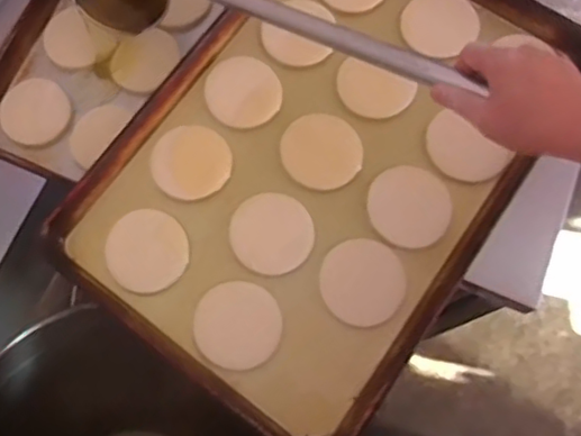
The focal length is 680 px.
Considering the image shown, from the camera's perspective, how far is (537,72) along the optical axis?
1.854 feet

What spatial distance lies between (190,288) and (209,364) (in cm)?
9.2

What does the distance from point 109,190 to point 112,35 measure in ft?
0.715

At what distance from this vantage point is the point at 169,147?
810mm

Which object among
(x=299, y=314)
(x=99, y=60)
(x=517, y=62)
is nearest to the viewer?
(x=517, y=62)

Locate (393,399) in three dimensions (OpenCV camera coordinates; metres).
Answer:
(0.221, 0.395, 1.589)

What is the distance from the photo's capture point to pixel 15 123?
86.8cm

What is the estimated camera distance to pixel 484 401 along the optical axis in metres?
1.607

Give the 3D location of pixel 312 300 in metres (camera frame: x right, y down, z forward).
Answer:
(0.022, 0.091, 0.786)

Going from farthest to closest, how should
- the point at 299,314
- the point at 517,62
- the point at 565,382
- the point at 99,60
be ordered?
1. the point at 565,382
2. the point at 99,60
3. the point at 299,314
4. the point at 517,62

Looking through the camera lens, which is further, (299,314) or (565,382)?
(565,382)

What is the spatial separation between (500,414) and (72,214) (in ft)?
3.860

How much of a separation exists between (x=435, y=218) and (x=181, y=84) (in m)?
0.340

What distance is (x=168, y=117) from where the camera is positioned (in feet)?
2.665

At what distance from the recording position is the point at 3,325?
1332mm

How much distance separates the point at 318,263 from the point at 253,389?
0.156m

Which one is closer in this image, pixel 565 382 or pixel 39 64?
pixel 39 64

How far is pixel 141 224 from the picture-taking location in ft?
2.596

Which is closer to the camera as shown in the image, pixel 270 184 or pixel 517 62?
pixel 517 62

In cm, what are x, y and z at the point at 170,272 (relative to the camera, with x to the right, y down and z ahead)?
(-14.2, 6.2, 79.4)

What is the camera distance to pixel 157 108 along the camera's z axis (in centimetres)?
81.0

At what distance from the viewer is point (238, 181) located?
2.718 ft

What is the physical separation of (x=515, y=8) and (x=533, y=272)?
1.095 feet
